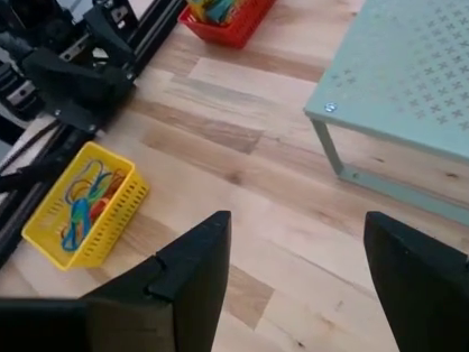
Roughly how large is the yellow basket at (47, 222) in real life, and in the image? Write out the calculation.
Physical size ≈ 15.3 cm
Edges: (52, 262), (121, 157)
Apparent size = √((121 − 52)² + (262 − 157)²) = 126 px
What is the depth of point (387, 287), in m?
0.090
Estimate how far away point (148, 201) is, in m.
0.509
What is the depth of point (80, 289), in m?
0.482
